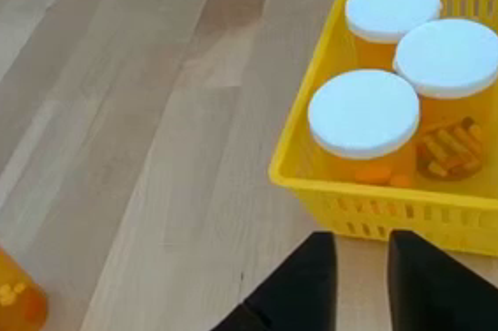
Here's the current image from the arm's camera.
Between the basket and the pill bottle near (451, 51), which is at greater depth?
Answer: The pill bottle
Quick check: width of the white cap near (365, 104)?
Answer: 43 millimeters
What's the distance to the white cap near (365, 104) from the camera position?
Answer: 230 millimeters
Calculate the distance from the basket near (479, 213) to the white cap near (365, 104).
Answer: 61 millimeters
